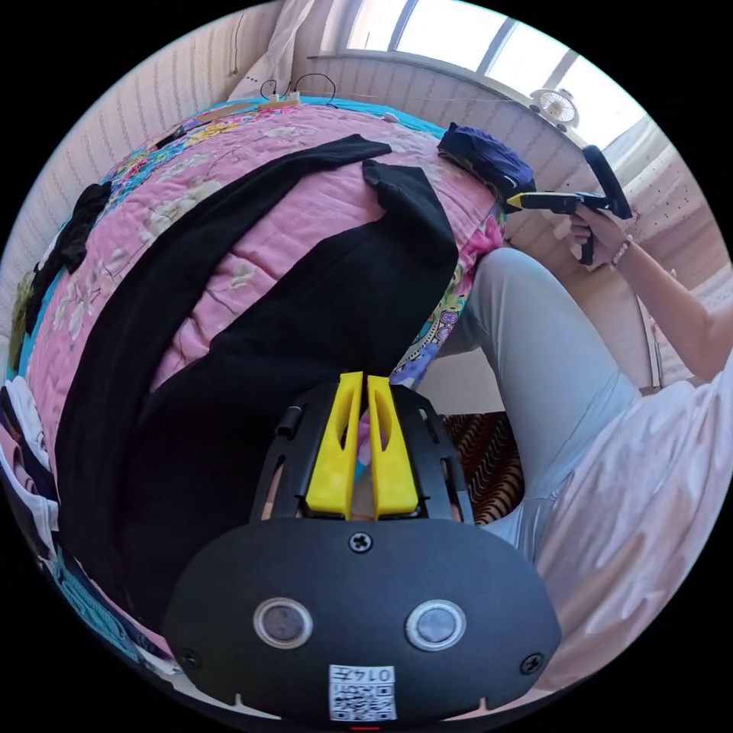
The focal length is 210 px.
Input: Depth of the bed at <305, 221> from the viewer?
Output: The bed at <305, 221> sits about 217mm away.
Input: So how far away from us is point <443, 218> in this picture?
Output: I'd say 244mm.
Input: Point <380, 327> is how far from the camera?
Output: The depth is 202mm.
